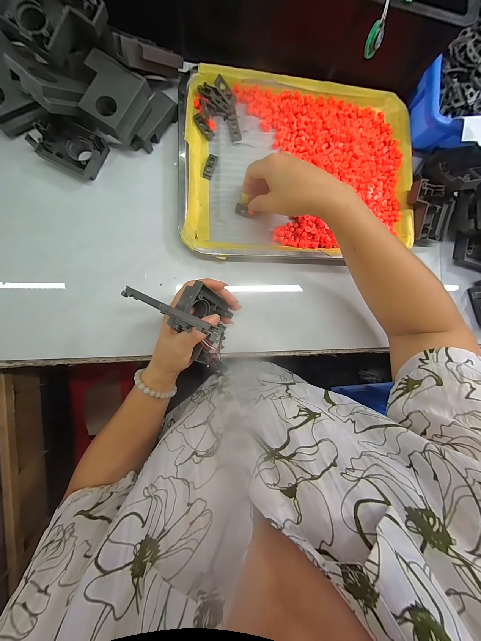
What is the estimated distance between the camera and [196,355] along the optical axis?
0.256 meters

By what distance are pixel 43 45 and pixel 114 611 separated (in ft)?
1.652

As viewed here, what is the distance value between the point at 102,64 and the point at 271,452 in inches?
18.64

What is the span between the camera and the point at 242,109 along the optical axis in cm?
31.5

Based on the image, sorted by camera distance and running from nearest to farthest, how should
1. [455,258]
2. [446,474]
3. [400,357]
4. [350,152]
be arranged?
[446,474] → [400,357] → [350,152] → [455,258]

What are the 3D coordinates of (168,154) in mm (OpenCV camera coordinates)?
(-103, -236, 306)

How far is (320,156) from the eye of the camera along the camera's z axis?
1.024ft

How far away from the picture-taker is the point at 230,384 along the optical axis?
0.298 meters

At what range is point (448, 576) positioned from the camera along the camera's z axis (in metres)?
0.127

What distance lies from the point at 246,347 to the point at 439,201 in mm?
375

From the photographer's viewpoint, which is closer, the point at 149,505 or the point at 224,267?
the point at 149,505

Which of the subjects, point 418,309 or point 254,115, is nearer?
point 418,309

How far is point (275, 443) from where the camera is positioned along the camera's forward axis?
20.7 centimetres

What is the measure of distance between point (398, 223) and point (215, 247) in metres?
0.291

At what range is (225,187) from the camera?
1.030 feet

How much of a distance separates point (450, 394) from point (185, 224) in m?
0.344

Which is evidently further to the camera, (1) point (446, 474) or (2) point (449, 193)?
(2) point (449, 193)

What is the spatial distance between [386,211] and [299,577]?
0.439 m

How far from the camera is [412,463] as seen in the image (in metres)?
0.178

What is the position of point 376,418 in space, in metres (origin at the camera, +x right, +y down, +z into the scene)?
(0.134, 0.097, 0.212)

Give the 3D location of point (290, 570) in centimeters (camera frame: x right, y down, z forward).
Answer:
(3.4, 16.7, 14.4)

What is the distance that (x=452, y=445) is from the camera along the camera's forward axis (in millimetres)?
174

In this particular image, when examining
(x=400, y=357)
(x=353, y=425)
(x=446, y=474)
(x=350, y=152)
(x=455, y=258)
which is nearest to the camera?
(x=446, y=474)
